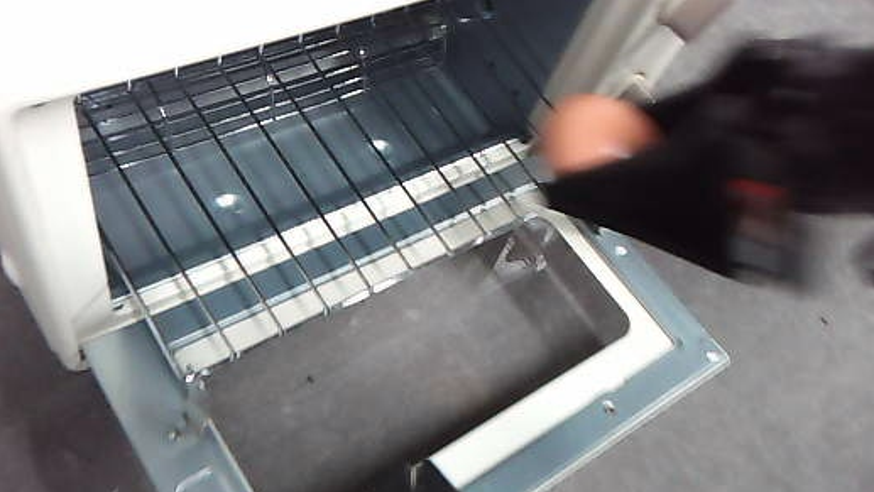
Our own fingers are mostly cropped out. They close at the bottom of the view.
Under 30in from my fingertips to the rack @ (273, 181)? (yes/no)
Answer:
Yes.
